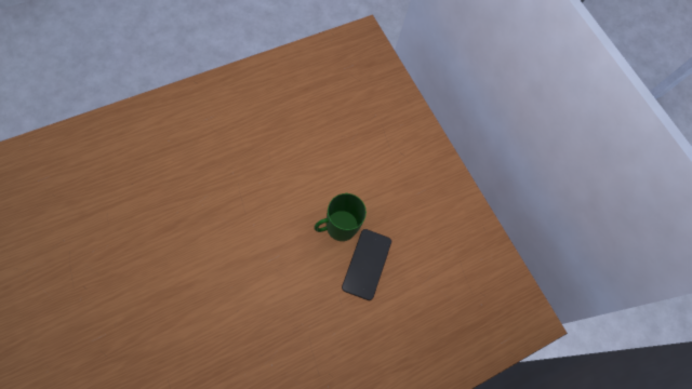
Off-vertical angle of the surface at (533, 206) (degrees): 0
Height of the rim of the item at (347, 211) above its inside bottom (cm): 10.4
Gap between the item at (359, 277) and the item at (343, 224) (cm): 1.0
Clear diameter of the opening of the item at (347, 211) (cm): 8.2
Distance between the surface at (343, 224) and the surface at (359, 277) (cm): 13.1
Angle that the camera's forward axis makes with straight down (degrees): 22
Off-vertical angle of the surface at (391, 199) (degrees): 90
